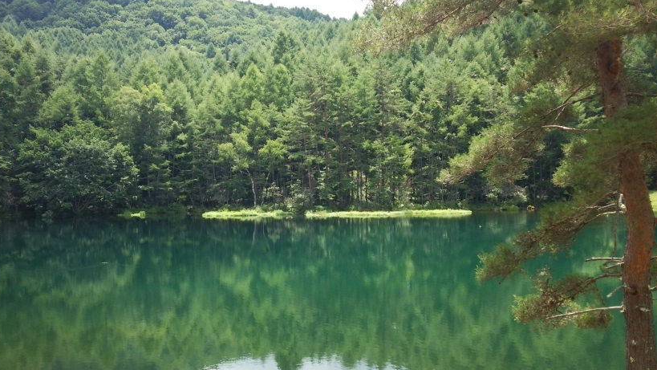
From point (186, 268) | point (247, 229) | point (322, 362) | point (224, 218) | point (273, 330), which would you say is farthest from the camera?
point (224, 218)

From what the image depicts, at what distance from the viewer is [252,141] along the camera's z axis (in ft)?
193

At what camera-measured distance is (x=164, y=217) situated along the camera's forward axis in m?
56.1

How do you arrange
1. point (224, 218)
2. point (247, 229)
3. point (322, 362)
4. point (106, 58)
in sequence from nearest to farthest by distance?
point (322, 362) < point (247, 229) < point (224, 218) < point (106, 58)

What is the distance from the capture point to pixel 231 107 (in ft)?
199

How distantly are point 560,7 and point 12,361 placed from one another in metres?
12.7

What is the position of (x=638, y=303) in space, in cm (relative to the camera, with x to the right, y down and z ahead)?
(301, 116, 659)

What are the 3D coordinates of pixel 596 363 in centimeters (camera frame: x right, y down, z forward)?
(541, 364, 1364)

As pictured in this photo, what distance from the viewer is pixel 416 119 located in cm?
5774

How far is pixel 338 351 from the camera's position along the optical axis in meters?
15.0

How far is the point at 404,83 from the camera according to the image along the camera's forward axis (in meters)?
66.4

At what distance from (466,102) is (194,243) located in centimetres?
3018

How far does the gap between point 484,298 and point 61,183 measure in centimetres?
4223

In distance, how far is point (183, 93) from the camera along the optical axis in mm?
61449

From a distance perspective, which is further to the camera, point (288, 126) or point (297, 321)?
point (288, 126)

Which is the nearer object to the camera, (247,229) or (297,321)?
(297,321)

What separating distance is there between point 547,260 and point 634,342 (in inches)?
835

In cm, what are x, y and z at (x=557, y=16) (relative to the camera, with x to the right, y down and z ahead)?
(225, -166, 667)

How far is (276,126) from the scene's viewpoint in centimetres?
5942

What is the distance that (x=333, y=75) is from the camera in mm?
56801

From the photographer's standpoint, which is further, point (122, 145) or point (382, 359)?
point (122, 145)

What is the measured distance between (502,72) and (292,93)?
21442 millimetres

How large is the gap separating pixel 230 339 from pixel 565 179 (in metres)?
11.5
